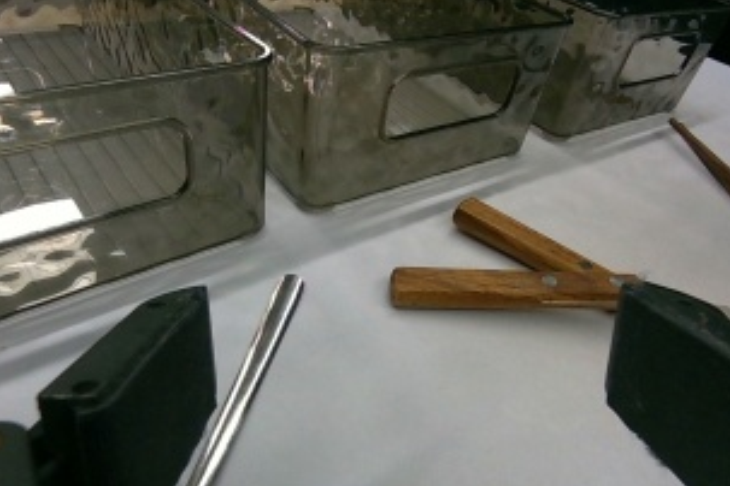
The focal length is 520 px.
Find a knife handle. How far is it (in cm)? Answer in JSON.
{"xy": [425, 287], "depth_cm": 20.1}
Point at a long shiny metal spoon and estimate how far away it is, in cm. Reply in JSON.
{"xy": [283, 301], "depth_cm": 20.0}
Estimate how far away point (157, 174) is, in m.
0.24
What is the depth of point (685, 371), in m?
0.08
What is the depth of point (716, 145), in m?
0.36
